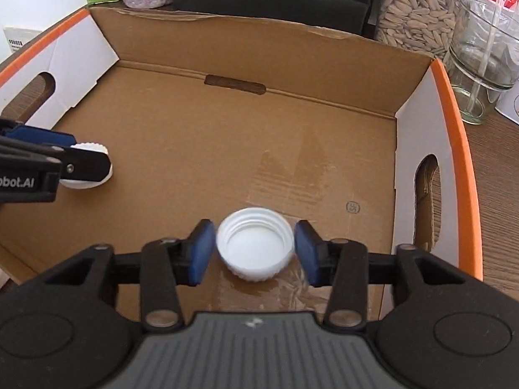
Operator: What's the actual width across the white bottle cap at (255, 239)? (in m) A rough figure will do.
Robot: 0.04 metres
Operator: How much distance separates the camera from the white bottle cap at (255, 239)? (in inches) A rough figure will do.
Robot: 6 inches
